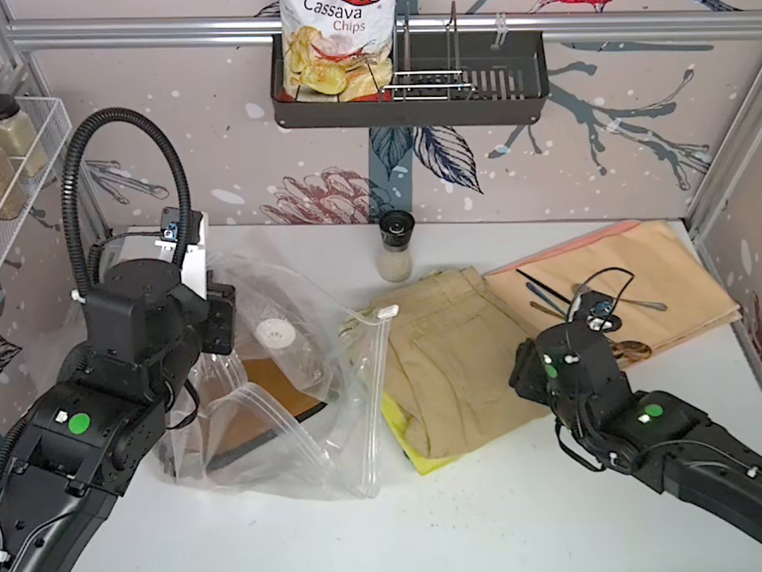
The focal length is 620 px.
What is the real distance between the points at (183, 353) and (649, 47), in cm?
90.4
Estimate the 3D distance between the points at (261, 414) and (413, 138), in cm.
64.4
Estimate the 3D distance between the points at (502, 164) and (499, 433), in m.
0.546
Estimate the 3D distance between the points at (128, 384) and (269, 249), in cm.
73.0
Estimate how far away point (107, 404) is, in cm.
46.2
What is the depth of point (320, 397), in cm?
89.2
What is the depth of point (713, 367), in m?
1.037
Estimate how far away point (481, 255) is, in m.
1.191
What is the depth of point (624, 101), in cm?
111.0
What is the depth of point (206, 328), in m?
0.595
